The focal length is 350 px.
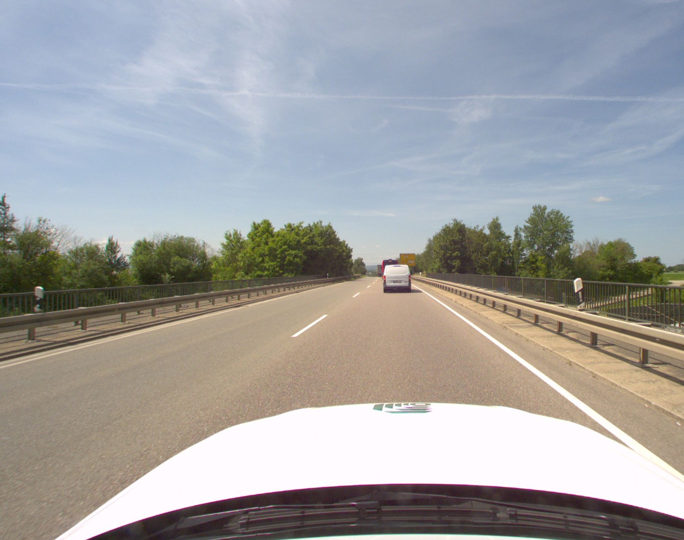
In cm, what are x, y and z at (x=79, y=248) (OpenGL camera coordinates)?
(-3162, 266, -4956)

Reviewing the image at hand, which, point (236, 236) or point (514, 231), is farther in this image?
point (514, 231)

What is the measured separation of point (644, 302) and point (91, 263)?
49.1m

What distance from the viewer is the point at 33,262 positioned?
40829 mm

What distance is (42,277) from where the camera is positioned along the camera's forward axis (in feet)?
140

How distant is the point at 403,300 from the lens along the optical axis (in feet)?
56.3

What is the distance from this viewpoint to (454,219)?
2112 inches

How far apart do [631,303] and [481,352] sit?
499 centimetres

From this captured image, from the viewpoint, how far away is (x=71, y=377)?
6.26m

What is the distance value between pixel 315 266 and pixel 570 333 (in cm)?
5049

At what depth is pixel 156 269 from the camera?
196 feet

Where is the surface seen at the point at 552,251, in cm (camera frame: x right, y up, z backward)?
(3937, 347, -6085)

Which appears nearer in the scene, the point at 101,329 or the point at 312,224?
the point at 101,329

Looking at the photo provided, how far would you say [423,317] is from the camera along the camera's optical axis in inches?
423

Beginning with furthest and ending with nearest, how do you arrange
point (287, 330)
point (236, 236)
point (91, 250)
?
point (91, 250), point (236, 236), point (287, 330)

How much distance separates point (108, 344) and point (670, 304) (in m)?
12.5

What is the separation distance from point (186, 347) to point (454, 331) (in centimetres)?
588

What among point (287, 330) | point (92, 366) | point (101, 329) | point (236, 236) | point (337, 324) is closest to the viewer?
point (92, 366)

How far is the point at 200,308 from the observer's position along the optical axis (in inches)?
647

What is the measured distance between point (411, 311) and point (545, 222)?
62165 millimetres

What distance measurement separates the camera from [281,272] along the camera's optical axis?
41.4 m

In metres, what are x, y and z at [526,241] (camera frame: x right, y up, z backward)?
(35.60, 5.43, -63.52)

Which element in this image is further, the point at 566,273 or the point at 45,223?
the point at 566,273
